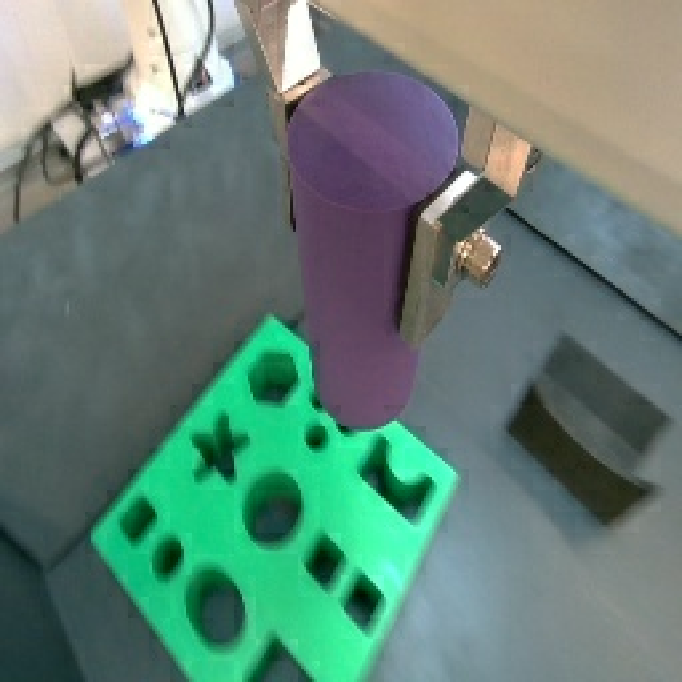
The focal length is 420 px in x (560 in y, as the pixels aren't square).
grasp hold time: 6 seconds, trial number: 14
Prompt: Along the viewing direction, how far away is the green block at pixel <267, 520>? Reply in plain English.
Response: The camera is 39.3 cm from the green block at pixel <267, 520>.

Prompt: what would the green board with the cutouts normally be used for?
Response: it's normally used for fitting matching shaped pieces into its holes.

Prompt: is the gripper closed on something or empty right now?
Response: closed on something

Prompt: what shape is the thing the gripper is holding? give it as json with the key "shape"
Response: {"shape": "cylinder"}

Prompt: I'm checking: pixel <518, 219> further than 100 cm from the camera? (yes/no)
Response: No.

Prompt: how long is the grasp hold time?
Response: the grasp hold time is 6 seconds.

